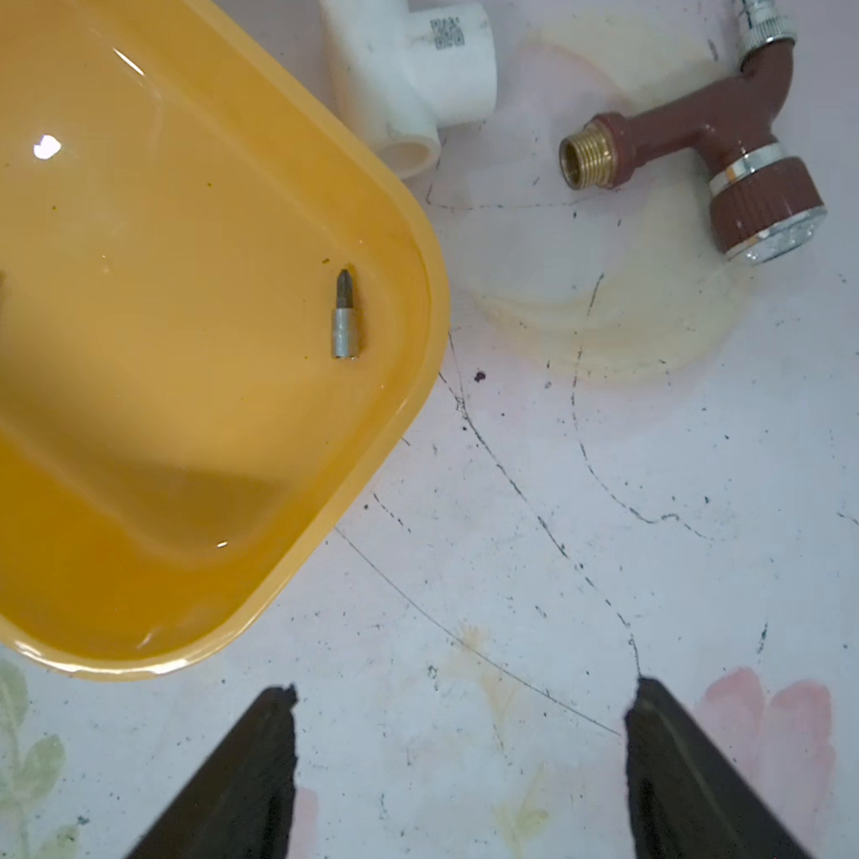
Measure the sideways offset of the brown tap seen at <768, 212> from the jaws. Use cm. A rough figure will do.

12cm to the right or so.

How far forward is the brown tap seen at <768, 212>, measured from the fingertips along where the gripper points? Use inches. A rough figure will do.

About 6in, forward only.

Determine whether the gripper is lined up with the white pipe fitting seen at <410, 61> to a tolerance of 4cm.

No.

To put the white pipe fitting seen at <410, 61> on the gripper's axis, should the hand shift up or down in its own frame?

Go up.

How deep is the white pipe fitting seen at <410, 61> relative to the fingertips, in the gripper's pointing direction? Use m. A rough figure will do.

About 0.16m along the axis.

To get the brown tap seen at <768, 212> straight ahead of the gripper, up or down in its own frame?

Move the gripper up.

